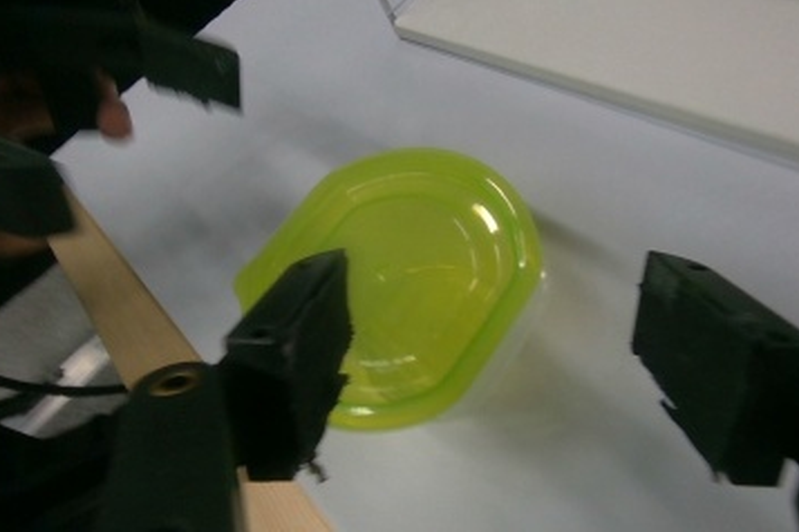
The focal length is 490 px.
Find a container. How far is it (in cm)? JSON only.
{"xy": [401, 282], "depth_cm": 16.6}
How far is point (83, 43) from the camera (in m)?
0.172
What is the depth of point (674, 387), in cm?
8.8
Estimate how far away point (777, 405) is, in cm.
6.9
